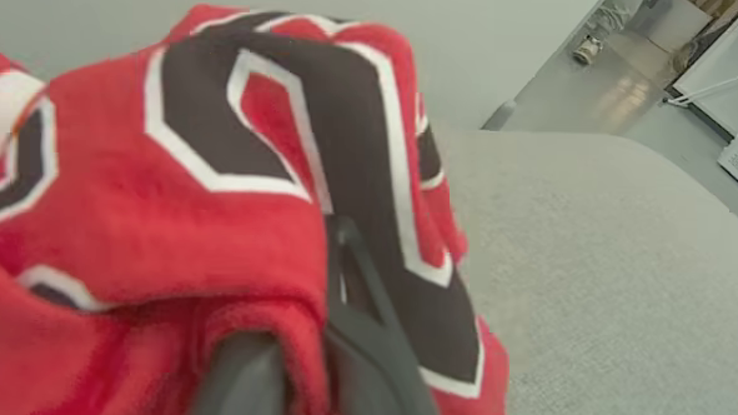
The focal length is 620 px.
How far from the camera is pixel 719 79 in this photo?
2861 mm

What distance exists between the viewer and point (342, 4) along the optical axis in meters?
0.644

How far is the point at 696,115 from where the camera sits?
2.927 m

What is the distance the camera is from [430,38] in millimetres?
788

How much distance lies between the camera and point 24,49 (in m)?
0.456

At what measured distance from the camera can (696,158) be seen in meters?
2.444
